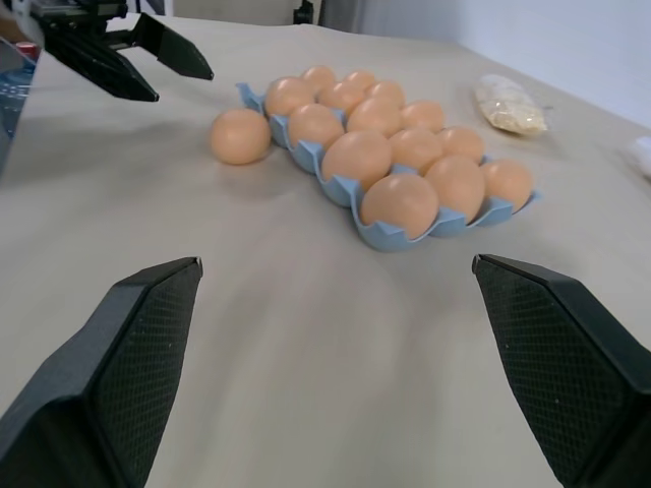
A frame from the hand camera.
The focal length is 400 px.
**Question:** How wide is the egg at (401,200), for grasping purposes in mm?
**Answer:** about 40 mm

